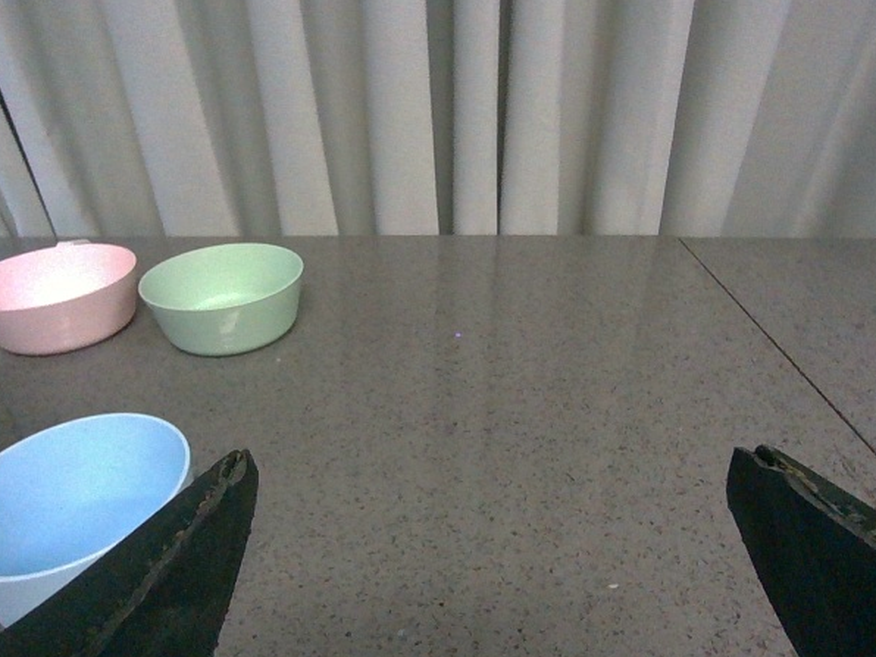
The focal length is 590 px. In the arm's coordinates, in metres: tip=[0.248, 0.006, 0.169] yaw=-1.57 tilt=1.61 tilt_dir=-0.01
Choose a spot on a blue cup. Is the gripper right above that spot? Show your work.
Blue cup: at (60, 501)
Spot straight below the gripper: below the picture
Gap right in the picture ~ -0.160 m
Gap up in the picture ~ 0.097 m
Picture right, in the arm's axes = (cos(yaw), sin(yaw)) = (cos(-1.57), sin(-1.57)) = (0.001, -1.000)
Picture up, in the arm's axes = (-sin(yaw), cos(yaw)) = (1.000, 0.001)
Move = gap right * picture right + gap up * picture up = -0.160 * (0.001, -1.000) + 0.097 * (1.000, 0.001) = (0.097, 0.160) m
New position = tip + move = (0.248, 0.006) + (0.097, 0.160) = (0.345, 0.166) m
Distance to move = sqrt(0.097**2 + 0.160**2) = 0.187 m
Lined up (within 0.02 m)? 0.187 >= 0.02, so no
